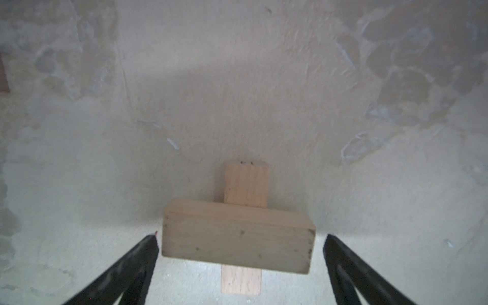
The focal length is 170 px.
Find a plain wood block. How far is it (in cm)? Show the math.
Location: (221, 233)
Opposite edges: (163, 225), (313, 245)
Span in the image = sqrt((313 - 163)^2 + (245 - 225)^2) = 151 px
Physical span ≈ 7.4 cm
Depth = focal length * physical span / span in the image = 170 * 7.4 / 151 = 8.3 cm
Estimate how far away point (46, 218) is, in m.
0.118
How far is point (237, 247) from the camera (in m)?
0.085
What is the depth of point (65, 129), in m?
0.110
